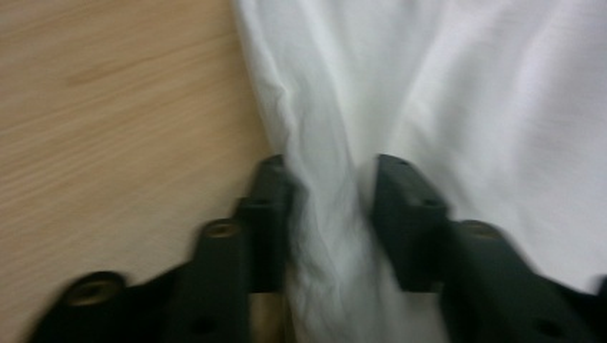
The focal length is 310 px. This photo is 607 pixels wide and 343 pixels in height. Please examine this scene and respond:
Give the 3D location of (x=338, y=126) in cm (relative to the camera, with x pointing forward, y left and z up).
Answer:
(10.9, -1.2, 1.6)

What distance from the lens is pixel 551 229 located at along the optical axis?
9.5 cm

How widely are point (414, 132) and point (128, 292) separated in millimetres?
97

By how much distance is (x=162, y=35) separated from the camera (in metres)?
0.148

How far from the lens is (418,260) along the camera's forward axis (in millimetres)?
75

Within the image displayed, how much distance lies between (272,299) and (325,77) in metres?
0.083

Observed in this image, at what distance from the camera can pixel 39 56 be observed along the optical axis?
0.457 feet

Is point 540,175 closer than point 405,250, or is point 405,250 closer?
point 405,250

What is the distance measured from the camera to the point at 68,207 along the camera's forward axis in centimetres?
10.9

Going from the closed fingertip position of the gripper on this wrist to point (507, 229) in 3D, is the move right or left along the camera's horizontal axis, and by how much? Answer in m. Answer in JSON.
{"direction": "right", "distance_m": 0.053}

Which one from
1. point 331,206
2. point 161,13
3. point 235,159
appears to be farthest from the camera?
point 161,13

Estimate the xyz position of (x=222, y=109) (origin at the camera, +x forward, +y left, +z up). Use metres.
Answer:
(0.130, 0.034, 0.026)

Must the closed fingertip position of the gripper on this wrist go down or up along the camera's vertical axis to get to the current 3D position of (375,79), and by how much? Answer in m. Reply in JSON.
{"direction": "up", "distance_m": 0.044}

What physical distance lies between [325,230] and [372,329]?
28mm

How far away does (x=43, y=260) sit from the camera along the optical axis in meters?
0.100

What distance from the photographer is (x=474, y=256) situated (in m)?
0.062

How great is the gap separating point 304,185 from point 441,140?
0.051 meters

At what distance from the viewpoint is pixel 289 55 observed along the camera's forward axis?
125 millimetres

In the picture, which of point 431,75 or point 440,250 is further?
point 431,75

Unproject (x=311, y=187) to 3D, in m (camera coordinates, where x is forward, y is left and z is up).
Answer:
(0.096, -0.002, -0.005)

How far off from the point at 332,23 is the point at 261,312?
120 mm

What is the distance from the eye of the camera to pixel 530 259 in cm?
9.1

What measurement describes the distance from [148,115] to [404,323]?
12.0cm

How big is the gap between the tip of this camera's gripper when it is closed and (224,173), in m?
0.040

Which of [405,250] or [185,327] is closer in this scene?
[185,327]

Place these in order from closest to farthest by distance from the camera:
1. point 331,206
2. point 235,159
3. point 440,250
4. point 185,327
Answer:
point 185,327 < point 440,250 < point 331,206 < point 235,159

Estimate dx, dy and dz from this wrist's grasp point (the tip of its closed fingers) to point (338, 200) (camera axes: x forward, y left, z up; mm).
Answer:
(-19, -1, -1)
